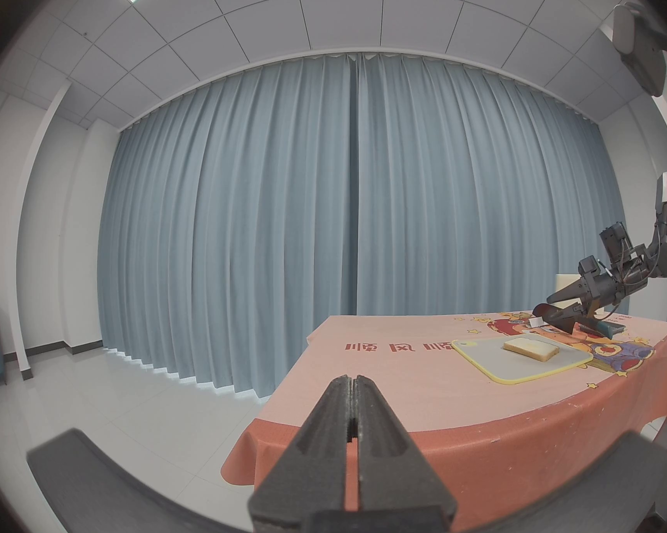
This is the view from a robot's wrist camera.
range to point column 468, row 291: 43 inches
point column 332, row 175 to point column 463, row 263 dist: 39 inches
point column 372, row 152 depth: 47 inches
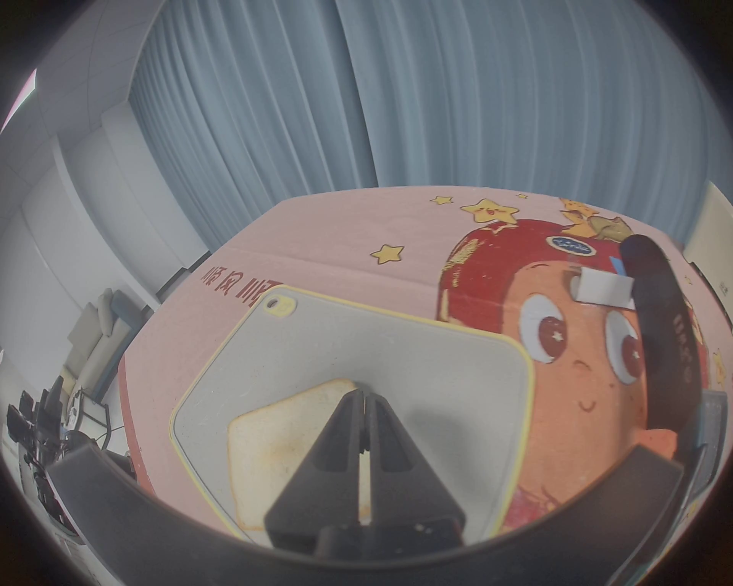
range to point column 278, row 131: 32 inches
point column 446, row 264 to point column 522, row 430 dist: 6 inches
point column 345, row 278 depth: 8 inches
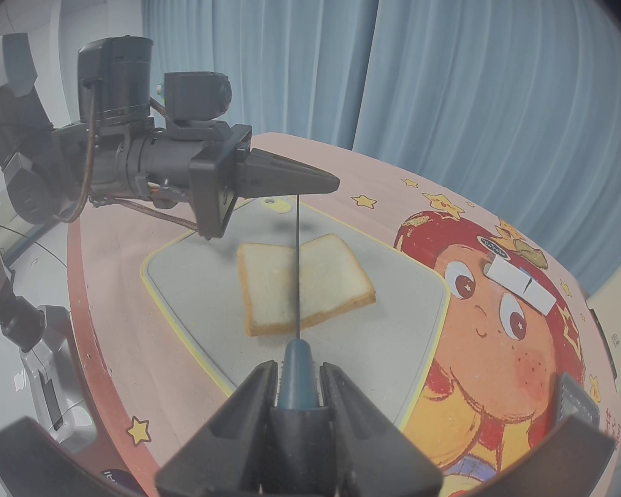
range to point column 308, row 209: 10 inches
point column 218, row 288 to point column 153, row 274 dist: 3 inches
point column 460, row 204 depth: 13 inches
